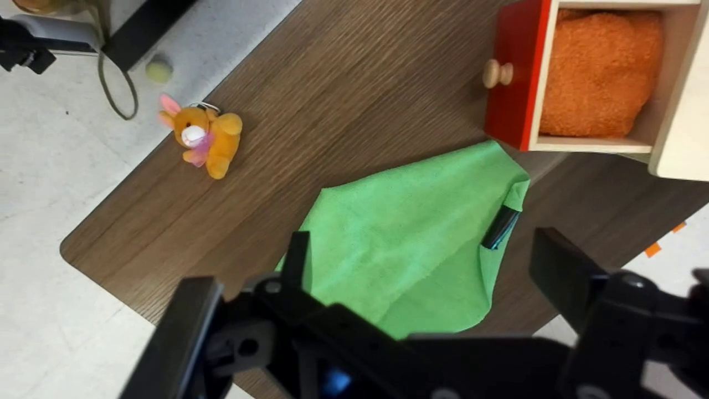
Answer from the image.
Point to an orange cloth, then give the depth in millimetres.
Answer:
[601, 77], 341 mm
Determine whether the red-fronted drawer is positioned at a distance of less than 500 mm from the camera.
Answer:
yes
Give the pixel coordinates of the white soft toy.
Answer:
I can't answer that: there isn't a white soft toy in the photo.
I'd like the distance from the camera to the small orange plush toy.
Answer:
around 356 mm
